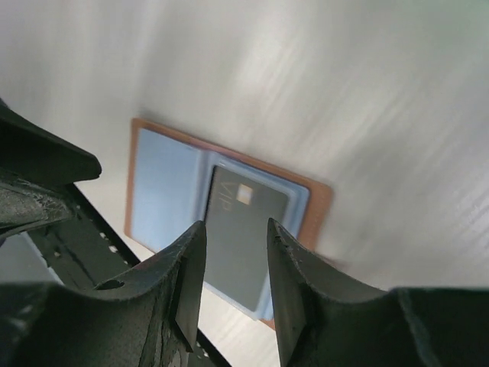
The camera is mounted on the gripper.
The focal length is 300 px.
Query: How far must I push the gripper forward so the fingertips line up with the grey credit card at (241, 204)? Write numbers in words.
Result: three centimetres
